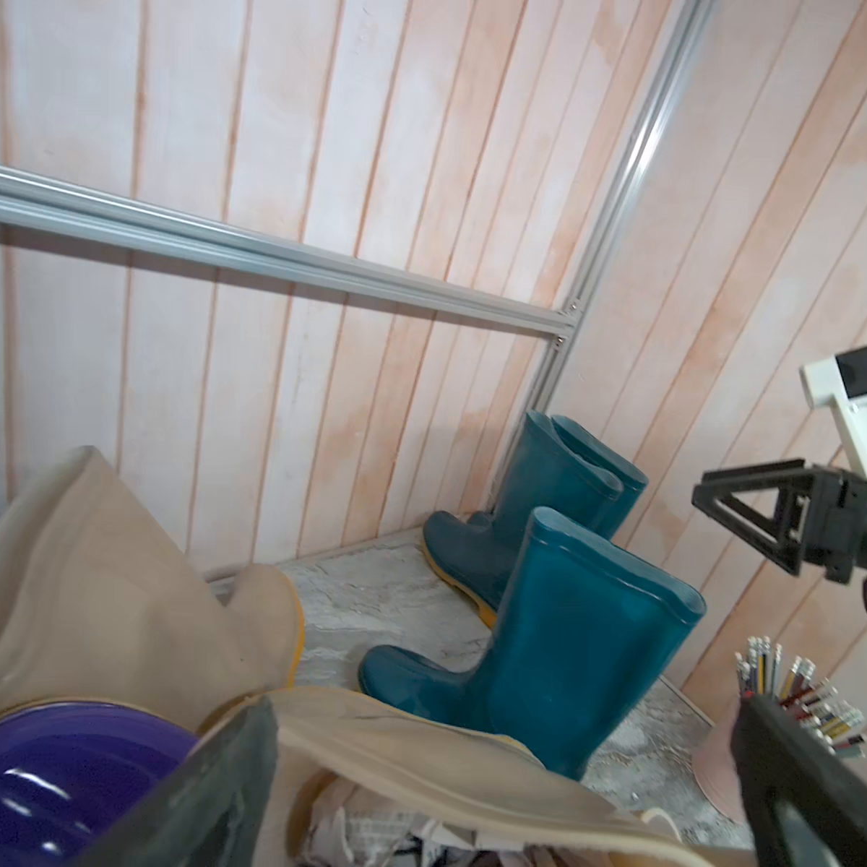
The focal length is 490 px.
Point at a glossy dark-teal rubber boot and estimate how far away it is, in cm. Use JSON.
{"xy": [568, 474], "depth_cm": 57.9}
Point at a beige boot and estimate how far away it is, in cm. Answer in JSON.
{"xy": [81, 609], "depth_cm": 26.6}
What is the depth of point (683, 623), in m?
0.390
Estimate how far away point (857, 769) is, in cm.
65.5
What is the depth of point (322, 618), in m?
0.575
